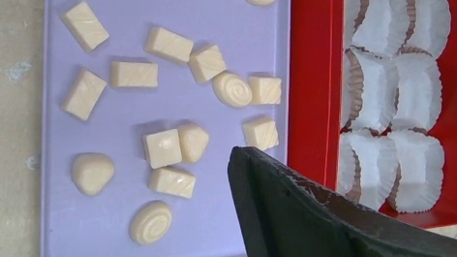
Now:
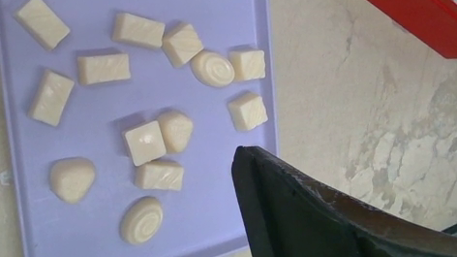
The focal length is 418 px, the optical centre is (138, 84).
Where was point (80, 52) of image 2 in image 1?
[115, 57]
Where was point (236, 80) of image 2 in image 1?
[253, 102]
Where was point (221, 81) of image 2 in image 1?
[239, 102]
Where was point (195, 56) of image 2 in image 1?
[217, 75]
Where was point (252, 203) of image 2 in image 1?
on the gripper
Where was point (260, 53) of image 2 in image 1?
[278, 81]
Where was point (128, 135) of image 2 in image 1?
[149, 138]
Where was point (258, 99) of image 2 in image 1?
[271, 123]
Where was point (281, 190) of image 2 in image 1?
on the gripper
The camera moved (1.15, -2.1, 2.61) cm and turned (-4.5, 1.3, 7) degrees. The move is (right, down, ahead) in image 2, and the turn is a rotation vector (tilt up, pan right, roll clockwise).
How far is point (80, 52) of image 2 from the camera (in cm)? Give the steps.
Match in image 1: (115, 57)
Lens distortion: small
Without the rotation = (115, 57) rotated by (4.5, -1.3, -7) degrees = (100, 27)
Disparity in y = 27 - 52 = -25 px
Pixels from centre = 27 - 84 = -57 px
Depth = (focal length * move down - pixels from centre * move ahead) / disparity = (418 * (-2.1) - (-57) * 2.61) / (-25) = (-877.8 - (-148.77)) / (-25) = -729.03 / (-25) = 29.2 cm
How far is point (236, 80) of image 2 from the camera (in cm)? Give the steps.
Match in image 1: (253, 102)
Lens distortion: small
Without the rotation = (253, 102) rotated by (4.5, -1.3, -7) degrees = (242, 56)
Disparity in y = 56 - 80 = -24 px
Pixels from centre = 56 - 84 = -28 px
Depth = (focal length * move down - pixels from centre * move ahead) / disparity = (418 * (-2.1) - (-28) * 2.61) / (-24) = (-877.8 - (-73.08)) / (-24) = -804.72 / (-24) = 33.5 cm
